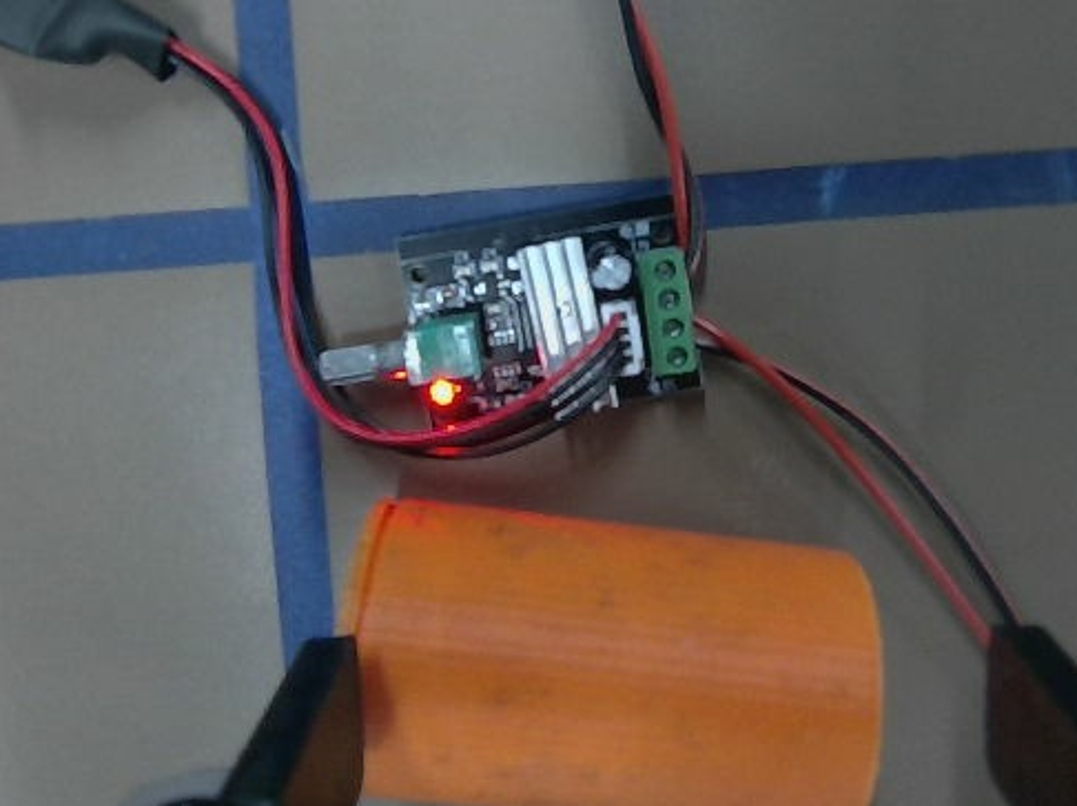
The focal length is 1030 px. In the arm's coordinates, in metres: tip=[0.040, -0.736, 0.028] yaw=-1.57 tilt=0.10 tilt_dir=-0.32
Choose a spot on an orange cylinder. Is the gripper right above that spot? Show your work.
Orange cylinder: at (561, 665)
Going straight down, the gripper lands at: (664, 655)
Error right in the picture ≈ -0.016 m
Error up in the picture ≈ 0.004 m
Picture right, in the arm's axes = (cos(yaw), sin(yaw)) = (cos(-1.57), sin(-1.57)) = (0.001, -1.000)
Picture up, in the arm's axes = (-sin(yaw), cos(yaw)) = (1.000, 0.001)
Move = error right * picture right + error up * picture up = -0.016 * (0.001, -1.000) + 0.004 * (1.000, 0.001) = (0.004, 0.016) m
New position = tip + move = (0.040, -0.736) + (0.004, 0.016) = (0.044, -0.720) m
Distance to move = sqrt(0.004^2 + 0.016^2) = 0.016 m
Lined up (within 0.02 m)? 0.016 < 0.02, so yes
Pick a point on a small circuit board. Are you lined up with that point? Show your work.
Small circuit board: at (513, 295)
Going straight down, the gripper lands at: (664, 655)
Error right in the picture ≈ -0.024 m
Error up in the picture ≈ 0.057 m
Picture right, in the arm's axes = (cos(yaw), sin(yaw)) = (cos(-1.57), sin(-1.57)) = (0.001, -1.000)
Picture up, in the arm's axes = (-sin(yaw), cos(yaw)) = (1.000, 0.001)
Move = error right * picture right + error up * picture up = -0.024 * (0.001, -1.000) + 0.057 * (1.000, 0.001) = (0.057, 0.024) m
New position = tip + move = (0.040, -0.736) + (0.057, 0.024) = (0.097, -0.712) m
Distance to move = sqrt(0.057^2 + 0.024^2) = 0.062 m
Lined up (within 0.02 m)? 0.062 >= 0.02, so no
